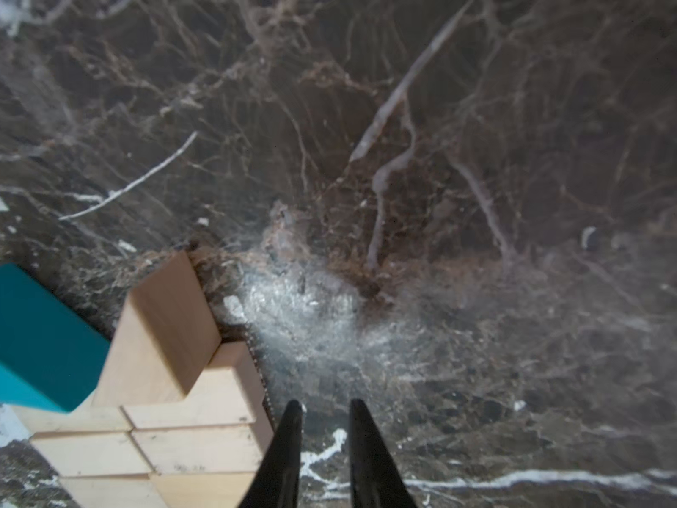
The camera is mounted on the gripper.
Operator: I'm checking: point (301,81) further than 10 centimetres from the camera? Reply YES or NO.
Robot: NO
Operator: I'm checking: point (21,483) further than 10 centimetres from the camera? Reply YES or NO.
Robot: YES
Operator: I'm checking: point (315,41) further than 10 centimetres from the camera? Reply YES or NO.
Robot: NO
Operator: I'm checking: point (17,138) further than 4 centimetres from the camera? Reply YES or NO.
Robot: YES
Operator: I'm checking: point (266,218) further than 20 centimetres from the camera? Reply YES or NO.
Robot: NO
Operator: I'm checking: point (590,403) further than 9 centimetres from the camera? Reply YES or NO.
Robot: YES
Operator: Need depth of point (130,305) from the camera. Say it as you would aloud.
Robot: eight centimetres
